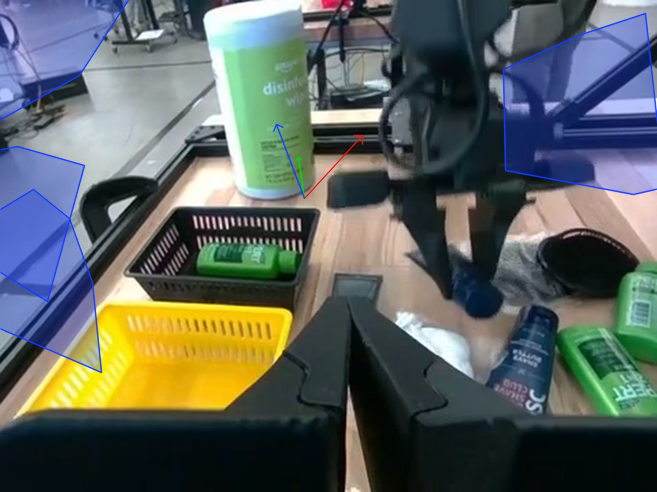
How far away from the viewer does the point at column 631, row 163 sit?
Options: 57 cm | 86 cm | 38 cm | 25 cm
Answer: 57 cm
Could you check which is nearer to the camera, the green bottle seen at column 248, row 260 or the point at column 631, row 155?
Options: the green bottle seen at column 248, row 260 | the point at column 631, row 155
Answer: the green bottle seen at column 248, row 260
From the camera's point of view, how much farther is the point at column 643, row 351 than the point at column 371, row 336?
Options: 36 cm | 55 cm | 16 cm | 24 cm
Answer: 24 cm
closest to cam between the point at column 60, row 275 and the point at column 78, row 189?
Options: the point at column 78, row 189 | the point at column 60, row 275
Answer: the point at column 60, row 275
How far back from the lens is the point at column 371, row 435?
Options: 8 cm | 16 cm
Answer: 8 cm
